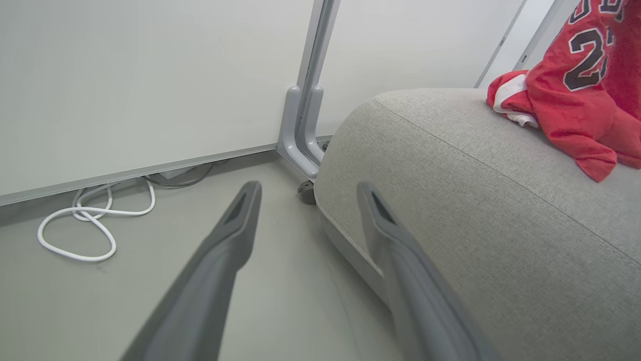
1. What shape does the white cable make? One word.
Loop
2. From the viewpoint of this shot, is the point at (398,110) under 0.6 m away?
yes
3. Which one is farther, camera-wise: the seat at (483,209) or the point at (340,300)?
point at (340,300)
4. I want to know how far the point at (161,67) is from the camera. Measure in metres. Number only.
0.422
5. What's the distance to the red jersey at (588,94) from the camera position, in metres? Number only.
0.298
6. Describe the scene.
A gripper's two dark fingers reach out over a grey floor beside a grey upholstered piece of furniture with red clothing on it. White panels with grey metal supports stand behind, and a white cable lies on the floor to the left.
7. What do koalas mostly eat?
Koalas mostly eat eucalyptus leaves.
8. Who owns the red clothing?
I can't tell from the photo who owns it.
